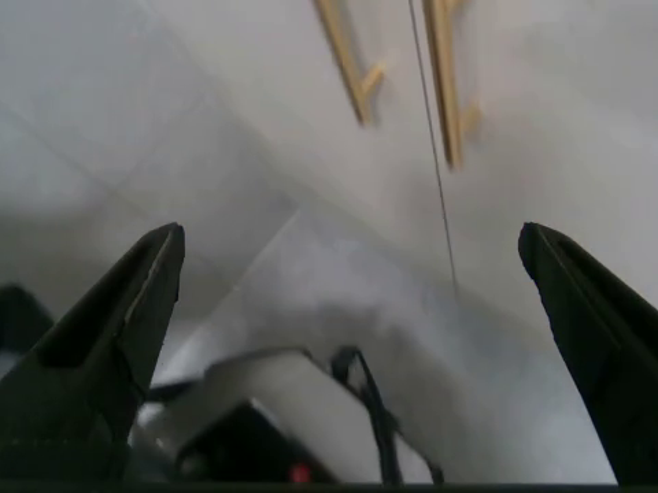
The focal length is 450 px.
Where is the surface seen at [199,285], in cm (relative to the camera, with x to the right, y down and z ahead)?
(-28.3, 8.5, 96.8)

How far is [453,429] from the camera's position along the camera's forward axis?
79.3 centimetres

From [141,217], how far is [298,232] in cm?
36.2

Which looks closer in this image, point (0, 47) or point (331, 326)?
point (0, 47)

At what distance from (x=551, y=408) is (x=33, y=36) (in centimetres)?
91.9

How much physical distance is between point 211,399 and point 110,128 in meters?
0.45

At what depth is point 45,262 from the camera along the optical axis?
70.7 centimetres

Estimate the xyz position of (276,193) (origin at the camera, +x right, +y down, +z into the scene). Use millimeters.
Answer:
(-115, -113, 963)

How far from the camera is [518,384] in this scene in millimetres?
782

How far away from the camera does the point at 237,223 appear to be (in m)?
0.93

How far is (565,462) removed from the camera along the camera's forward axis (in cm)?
72.5

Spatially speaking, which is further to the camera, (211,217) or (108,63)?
(211,217)

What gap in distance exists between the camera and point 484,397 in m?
0.79

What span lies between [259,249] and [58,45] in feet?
1.88

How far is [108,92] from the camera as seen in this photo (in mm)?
609

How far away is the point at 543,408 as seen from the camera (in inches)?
29.85

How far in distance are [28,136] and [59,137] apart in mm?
38

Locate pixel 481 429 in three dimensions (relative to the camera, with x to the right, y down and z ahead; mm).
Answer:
(264, 318, 779)

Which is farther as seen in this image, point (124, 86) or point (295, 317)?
point (295, 317)

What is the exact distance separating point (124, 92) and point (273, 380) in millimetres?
486

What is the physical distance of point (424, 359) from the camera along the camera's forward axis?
84.7 cm
